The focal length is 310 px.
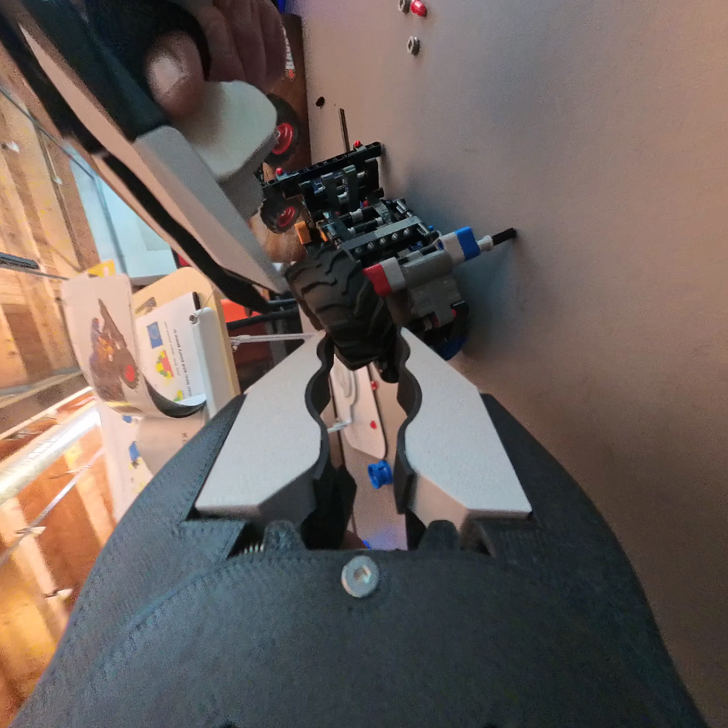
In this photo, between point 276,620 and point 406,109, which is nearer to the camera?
point 276,620

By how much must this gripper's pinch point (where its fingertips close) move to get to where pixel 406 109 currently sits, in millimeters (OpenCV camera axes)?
(29, -160, 58)

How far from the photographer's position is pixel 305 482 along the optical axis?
0.07m

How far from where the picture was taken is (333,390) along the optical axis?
1.742 feet

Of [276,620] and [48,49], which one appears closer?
[276,620]

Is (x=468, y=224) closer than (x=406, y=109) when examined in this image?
Yes

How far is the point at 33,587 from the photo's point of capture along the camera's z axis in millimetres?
2837

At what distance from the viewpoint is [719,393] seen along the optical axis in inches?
3.84

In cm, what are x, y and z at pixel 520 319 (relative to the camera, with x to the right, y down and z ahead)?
(8.2, -2.4, 16.0)

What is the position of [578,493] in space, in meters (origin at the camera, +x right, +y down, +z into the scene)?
(0.046, 0.028, 0.066)

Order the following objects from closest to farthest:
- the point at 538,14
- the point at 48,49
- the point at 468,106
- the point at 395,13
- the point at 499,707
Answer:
the point at 499,707 < the point at 48,49 < the point at 538,14 < the point at 468,106 < the point at 395,13

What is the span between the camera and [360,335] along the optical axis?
123 millimetres

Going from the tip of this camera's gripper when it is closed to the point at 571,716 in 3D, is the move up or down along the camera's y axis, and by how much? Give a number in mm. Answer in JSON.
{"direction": "down", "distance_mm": 58}

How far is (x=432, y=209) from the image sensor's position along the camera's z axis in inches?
8.12

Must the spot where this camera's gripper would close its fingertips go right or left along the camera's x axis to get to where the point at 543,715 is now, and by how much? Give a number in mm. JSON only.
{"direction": "right", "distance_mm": 22}

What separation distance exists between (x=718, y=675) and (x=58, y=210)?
7.51 metres

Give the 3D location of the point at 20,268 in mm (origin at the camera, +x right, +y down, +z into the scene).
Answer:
(-4060, -1128, 3612)

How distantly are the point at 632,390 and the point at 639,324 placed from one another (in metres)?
0.03

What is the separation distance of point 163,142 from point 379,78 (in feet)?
0.69

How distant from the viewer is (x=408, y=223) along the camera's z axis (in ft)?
0.57

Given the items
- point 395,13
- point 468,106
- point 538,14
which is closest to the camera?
point 538,14

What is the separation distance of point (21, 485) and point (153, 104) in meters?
3.65

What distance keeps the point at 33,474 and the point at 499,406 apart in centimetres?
386.4

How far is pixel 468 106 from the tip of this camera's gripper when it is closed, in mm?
135

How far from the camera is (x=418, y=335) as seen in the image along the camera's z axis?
165mm

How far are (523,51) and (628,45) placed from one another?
0.05 metres

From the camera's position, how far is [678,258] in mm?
100
